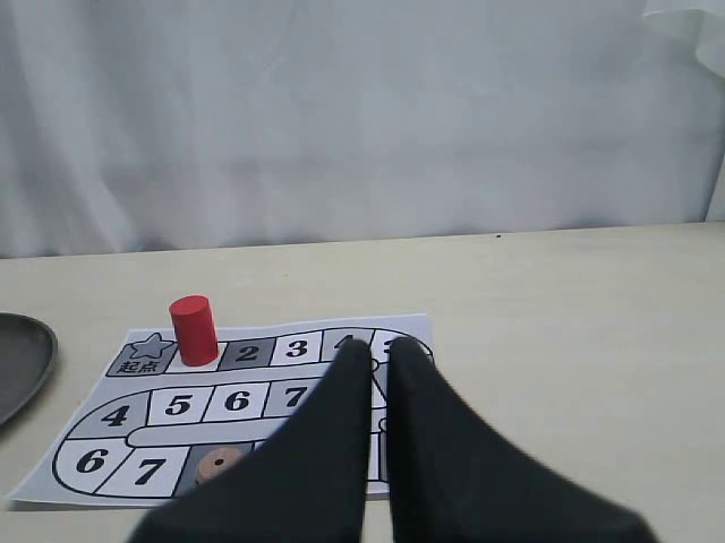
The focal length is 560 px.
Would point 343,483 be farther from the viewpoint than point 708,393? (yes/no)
no
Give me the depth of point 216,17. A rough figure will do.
The distance from the camera to point 216,17 comes out to 624 mm.
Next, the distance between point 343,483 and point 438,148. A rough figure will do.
From point 343,483 to point 438,148 it is 644 mm.
